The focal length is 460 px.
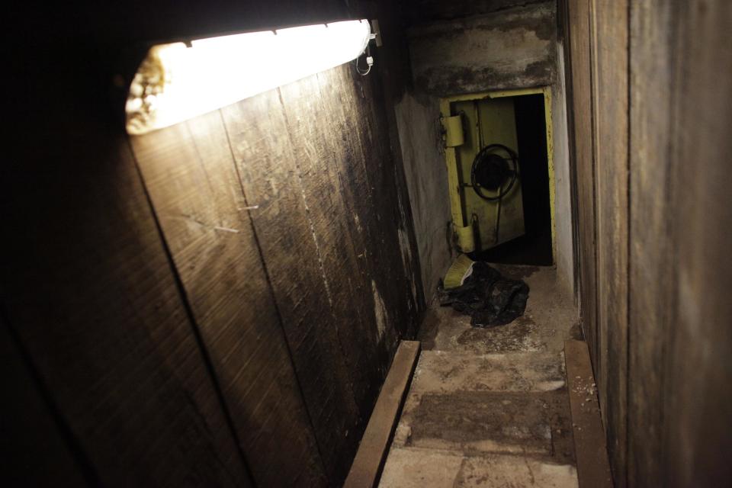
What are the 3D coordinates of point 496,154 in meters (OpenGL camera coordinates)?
(1.65, 1.14, -5.81)

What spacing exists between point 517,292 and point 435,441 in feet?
7.62

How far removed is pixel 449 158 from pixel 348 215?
284 centimetres

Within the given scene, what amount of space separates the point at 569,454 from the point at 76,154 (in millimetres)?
2684

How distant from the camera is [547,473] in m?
2.42

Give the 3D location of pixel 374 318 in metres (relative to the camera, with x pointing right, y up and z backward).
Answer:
(0.06, -0.53, -3.29)

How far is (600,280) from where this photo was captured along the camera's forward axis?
2.14 meters

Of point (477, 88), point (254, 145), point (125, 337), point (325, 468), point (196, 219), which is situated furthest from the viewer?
point (477, 88)

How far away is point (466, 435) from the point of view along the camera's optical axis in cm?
278

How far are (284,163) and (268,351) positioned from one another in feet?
3.01

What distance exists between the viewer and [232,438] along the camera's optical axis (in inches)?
69.4

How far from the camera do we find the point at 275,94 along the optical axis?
224cm

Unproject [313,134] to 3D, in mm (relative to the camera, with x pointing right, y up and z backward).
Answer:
(-296, 620, -2598)

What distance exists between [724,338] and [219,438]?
1578 mm

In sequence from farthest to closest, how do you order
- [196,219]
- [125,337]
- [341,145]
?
[341,145] → [196,219] → [125,337]

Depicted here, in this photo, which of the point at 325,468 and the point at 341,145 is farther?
the point at 341,145

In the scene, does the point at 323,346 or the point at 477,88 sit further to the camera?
the point at 477,88

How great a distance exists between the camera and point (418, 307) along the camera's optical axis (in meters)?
4.48

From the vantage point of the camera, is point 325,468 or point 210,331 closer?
point 210,331

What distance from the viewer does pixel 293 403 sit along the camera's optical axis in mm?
2197

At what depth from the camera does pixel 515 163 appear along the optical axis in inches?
235

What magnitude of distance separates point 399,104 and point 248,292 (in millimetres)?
2864

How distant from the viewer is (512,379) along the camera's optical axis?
10.7 feet
